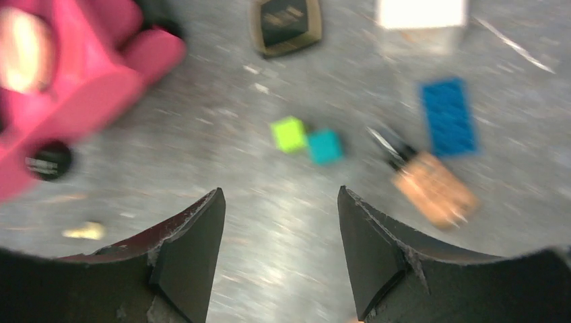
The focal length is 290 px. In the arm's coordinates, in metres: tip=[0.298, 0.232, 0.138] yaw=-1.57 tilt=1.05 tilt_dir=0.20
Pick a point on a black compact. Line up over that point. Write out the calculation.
Black compact: pixel (286, 19)
Going straight down, the gripper lands at: (327, 197)
Gap right in the picture: about -0.033 m
Gap up in the picture: about 0.170 m
Picture right, in the arm's axes = (cos(yaw), sin(yaw)) = (cos(-1.57), sin(-1.57)) = (0.001, -1.000)
Picture up, in the arm's axes = (-sin(yaw), cos(yaw)) = (1.000, 0.001)
Move = gap right * picture right + gap up * picture up = -0.033 * (0.001, -1.000) + 0.170 * (1.000, 0.001) = (0.170, 0.033) m
New position = tip + move = (0.298, 0.232) + (0.170, 0.033) = (0.468, 0.265) m
Length of the move = sqrt(0.170^2 + 0.033^2) = 0.173 m
Lined up to begin with (within 0.02 m)? 0.173 >= 0.02, so no
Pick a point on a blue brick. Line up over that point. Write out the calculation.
Blue brick: pixel (448, 116)
Going straight down, the gripper lands at: (327, 197)
Gap right in the picture: about 0.102 m
Gap up in the picture: about 0.065 m
Picture right, in the arm's axes = (cos(yaw), sin(yaw)) = (cos(-1.57), sin(-1.57)) = (0.001, -1.000)
Picture up, in the arm's axes = (-sin(yaw), cos(yaw)) = (1.000, 0.001)
Move = gap right * picture right + gap up * picture up = 0.102 * (0.001, -1.000) + 0.065 * (1.000, 0.001) = (0.065, -0.102) m
New position = tip + move = (0.298, 0.232) + (0.065, -0.102) = (0.363, 0.130) m
Length of the move = sqrt(0.065^2 + (-0.102)^2) = 0.121 m
Lined up to begin with (within 0.02 m)? 0.121 >= 0.02, so no
